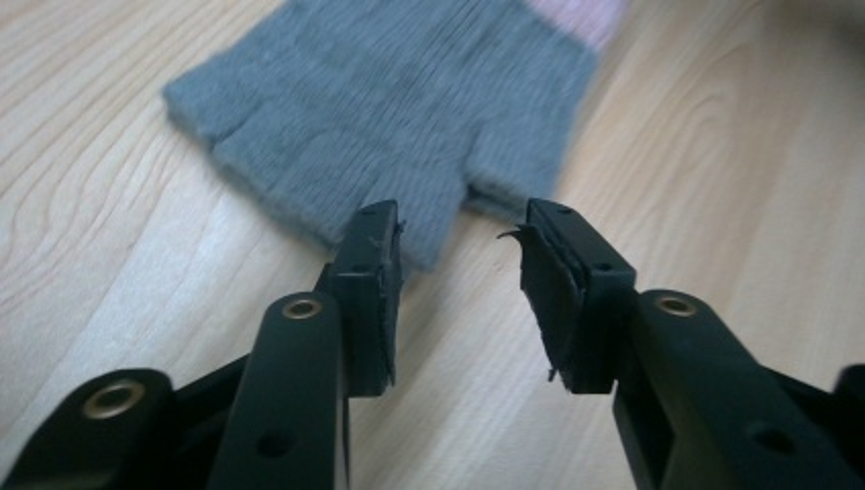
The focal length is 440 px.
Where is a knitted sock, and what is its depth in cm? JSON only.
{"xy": [376, 99], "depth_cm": 14.5}
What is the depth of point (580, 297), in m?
0.078
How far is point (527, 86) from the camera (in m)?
0.150
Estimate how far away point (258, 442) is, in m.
0.050
